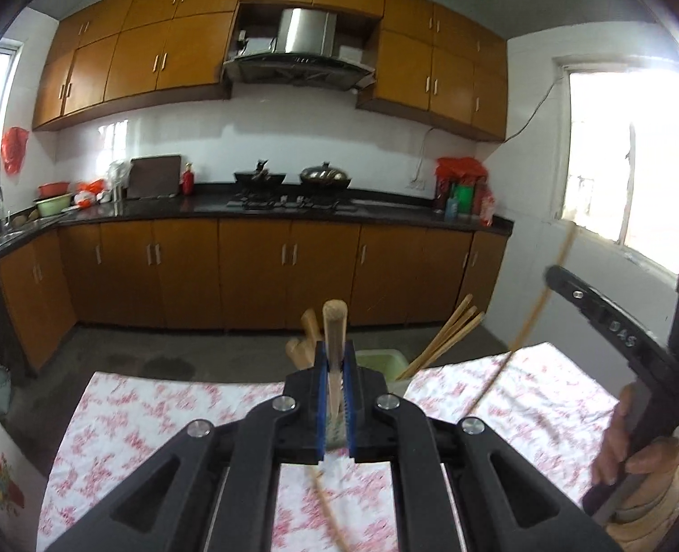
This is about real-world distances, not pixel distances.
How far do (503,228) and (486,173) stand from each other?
50.5cm

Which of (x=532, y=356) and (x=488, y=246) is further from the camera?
(x=488, y=246)

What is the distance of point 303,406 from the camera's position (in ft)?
0.258

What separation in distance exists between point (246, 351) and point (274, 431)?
152.4 cm

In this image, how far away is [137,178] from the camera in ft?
4.750

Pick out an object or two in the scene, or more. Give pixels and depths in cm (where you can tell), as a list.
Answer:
- loose chopstick (332, 523)
- pale green utensil holder (383, 360): 36.9 cm
- wooden chopstick (335, 330): 10.0 cm

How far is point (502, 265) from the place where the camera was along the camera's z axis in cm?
182.4

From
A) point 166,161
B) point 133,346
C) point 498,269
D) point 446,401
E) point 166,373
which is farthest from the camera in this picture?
point 498,269

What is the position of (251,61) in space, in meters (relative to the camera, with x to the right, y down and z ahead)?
(-0.463, -1.153, 1.091)

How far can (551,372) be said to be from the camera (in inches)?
21.71

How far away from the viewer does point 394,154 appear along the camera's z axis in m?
1.908

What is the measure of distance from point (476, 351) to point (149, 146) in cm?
269.7

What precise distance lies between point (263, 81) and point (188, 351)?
5.769 ft

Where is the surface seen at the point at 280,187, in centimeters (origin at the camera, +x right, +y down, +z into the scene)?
(-38.2, -57.5, 169.3)

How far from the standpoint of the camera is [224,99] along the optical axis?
1.466 meters

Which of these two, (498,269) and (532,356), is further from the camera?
(498,269)

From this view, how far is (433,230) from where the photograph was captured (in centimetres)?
158.6

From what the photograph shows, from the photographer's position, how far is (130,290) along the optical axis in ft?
4.143
